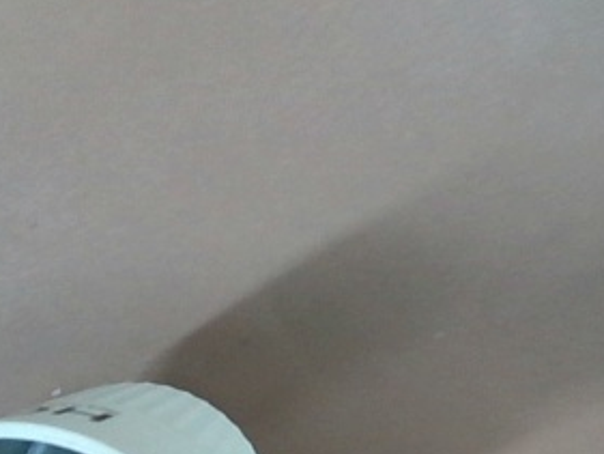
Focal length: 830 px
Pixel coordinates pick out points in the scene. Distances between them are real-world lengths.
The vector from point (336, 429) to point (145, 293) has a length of 0.074 meters.
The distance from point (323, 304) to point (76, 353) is 0.082 meters.
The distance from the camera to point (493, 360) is 0.253 meters.
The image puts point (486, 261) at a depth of 0.250 meters.
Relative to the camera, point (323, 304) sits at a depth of 0.256 meters.
